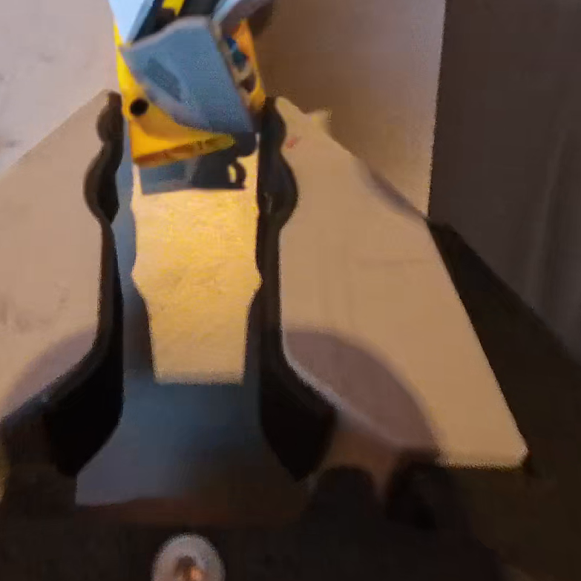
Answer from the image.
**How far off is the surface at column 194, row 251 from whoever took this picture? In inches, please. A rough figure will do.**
6 inches

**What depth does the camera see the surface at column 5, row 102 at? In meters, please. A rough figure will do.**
0.14 meters

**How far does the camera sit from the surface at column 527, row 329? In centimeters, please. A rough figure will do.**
9 centimeters

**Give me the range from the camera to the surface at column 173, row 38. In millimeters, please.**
98 millimeters

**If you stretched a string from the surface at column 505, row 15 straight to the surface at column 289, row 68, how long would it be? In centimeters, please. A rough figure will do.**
15 centimeters

